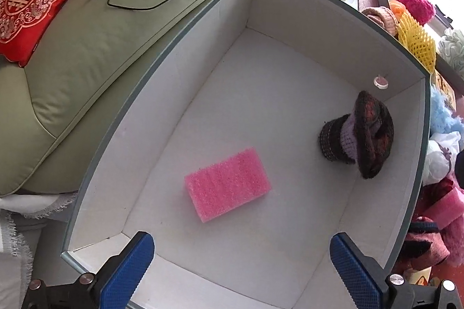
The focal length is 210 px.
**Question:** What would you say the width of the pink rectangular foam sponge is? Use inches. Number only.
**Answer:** 1.6

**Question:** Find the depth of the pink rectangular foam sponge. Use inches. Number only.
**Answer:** 7.1

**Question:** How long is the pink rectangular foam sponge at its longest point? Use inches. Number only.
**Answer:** 2.7

